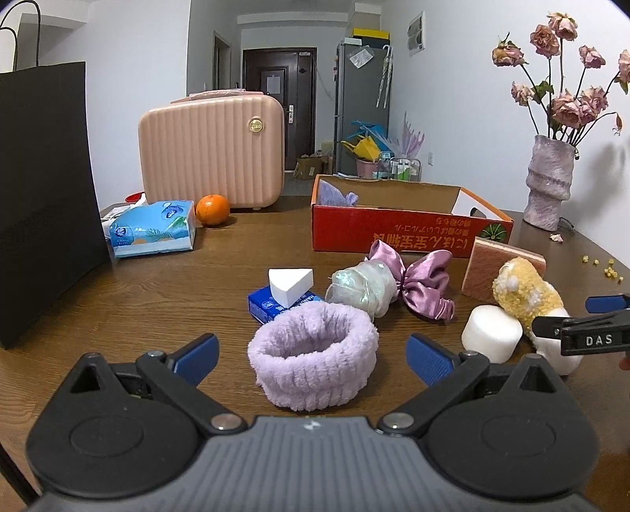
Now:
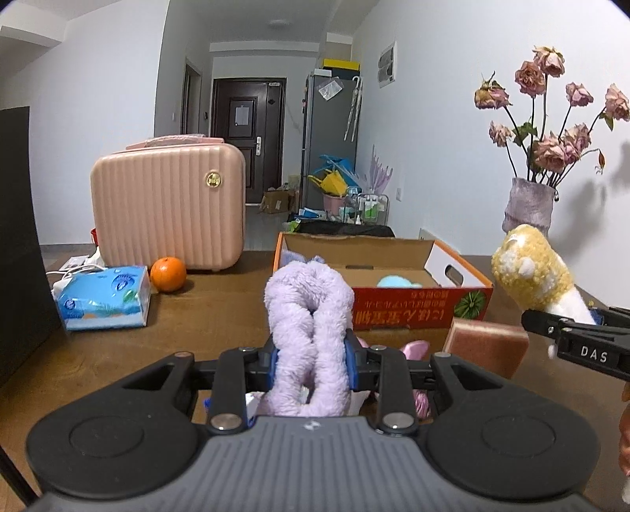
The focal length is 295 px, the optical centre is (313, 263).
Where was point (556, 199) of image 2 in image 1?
[576, 157]
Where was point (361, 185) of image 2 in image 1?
[393, 150]
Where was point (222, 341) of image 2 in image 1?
[264, 259]
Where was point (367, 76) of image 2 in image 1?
[397, 44]
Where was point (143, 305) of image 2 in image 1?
[190, 232]
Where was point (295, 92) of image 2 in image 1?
[326, 61]
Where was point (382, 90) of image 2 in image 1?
[413, 58]
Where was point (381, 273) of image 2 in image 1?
hidden
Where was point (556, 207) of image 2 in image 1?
[576, 166]
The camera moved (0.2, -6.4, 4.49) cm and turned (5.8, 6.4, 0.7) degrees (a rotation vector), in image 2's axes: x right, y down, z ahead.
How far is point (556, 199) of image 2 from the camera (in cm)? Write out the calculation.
Same point in image 1: (576, 157)
Lens distortion: too large to triangulate
Estimated depth ≈ 53.7 cm
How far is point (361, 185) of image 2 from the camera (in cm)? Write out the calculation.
Same point in image 1: (393, 150)
Lens distortion: too large to triangulate
Estimated depth ≈ 236.5 cm
